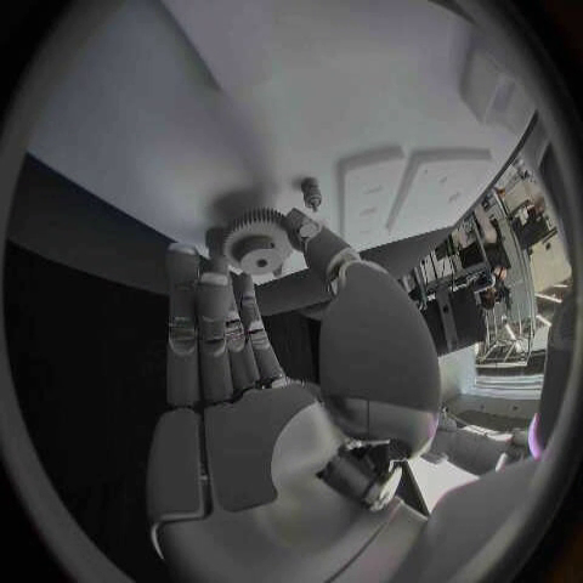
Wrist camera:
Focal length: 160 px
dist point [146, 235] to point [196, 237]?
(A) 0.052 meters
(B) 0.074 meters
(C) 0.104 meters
A
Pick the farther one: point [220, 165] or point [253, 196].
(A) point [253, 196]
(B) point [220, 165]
A
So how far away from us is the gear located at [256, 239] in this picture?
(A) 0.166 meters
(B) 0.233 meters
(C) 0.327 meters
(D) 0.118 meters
D
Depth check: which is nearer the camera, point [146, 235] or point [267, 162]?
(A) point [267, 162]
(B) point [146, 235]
A
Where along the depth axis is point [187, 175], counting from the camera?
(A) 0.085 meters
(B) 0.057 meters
A
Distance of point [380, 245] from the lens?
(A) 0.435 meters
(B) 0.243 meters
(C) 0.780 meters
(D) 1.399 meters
B
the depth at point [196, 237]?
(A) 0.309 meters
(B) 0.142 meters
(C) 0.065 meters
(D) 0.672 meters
B
